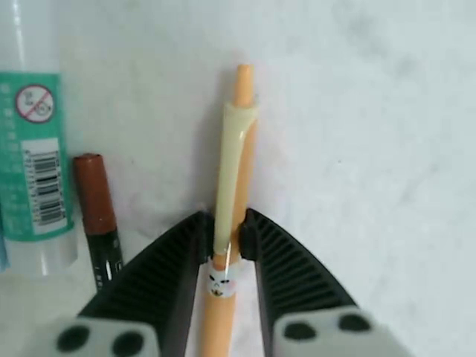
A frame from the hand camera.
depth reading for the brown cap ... 11.9 cm
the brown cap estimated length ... 3.0 cm
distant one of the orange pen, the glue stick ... the orange pen
